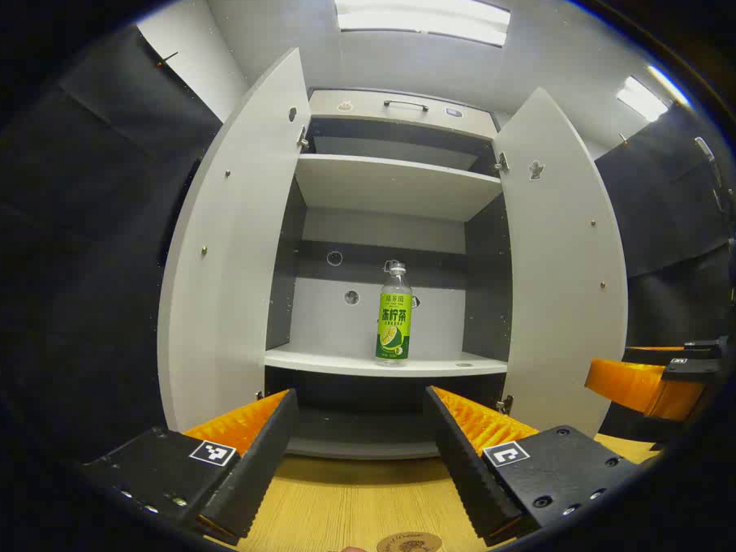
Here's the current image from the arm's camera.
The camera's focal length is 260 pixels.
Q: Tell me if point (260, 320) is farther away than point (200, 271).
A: yes
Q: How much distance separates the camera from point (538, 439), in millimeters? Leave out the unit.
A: 63
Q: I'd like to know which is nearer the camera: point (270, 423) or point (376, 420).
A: point (270, 423)
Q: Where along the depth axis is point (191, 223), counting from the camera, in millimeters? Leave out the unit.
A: 170
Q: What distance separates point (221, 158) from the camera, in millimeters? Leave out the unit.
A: 195
